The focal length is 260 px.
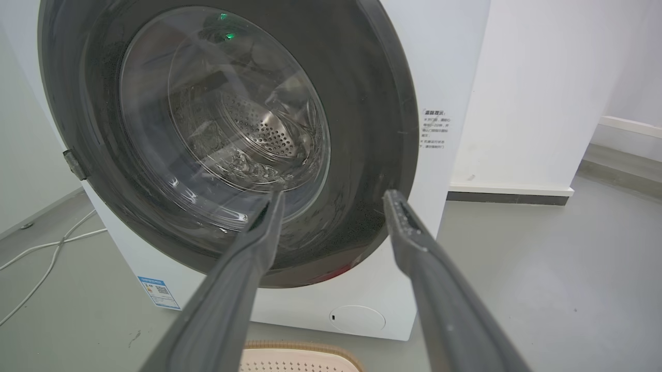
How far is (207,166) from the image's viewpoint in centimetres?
43.5

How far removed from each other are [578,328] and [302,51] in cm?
83.0

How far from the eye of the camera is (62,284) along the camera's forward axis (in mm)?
745

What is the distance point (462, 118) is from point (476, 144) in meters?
0.687

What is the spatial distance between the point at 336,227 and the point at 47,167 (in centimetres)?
136.7

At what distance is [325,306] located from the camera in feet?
1.711

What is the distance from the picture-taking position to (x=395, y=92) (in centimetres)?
23.3

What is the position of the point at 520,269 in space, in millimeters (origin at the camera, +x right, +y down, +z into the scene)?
(553, 250, 712)

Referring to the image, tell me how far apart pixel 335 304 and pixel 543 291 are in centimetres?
57.3

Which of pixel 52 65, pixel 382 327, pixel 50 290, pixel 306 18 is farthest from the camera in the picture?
pixel 50 290

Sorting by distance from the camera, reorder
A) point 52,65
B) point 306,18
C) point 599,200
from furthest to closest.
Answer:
point 599,200 → point 52,65 → point 306,18

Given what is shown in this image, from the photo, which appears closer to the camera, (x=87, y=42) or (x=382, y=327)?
(x=87, y=42)

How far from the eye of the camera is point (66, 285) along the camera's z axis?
2.442 ft

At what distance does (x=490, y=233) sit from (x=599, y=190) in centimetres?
62.6

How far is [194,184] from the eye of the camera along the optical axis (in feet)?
1.404

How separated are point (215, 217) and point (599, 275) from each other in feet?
3.288

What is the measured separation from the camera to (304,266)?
1.279 ft

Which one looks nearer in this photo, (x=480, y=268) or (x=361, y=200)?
(x=361, y=200)

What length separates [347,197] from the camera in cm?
32.3

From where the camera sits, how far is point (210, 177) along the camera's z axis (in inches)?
17.24

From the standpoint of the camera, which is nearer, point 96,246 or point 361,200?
point 361,200

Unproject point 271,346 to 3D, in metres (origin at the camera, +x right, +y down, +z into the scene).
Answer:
(-0.098, 0.279, 0.426)

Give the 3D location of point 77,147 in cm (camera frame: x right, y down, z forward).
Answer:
(-37.0, -5.2, 36.1)
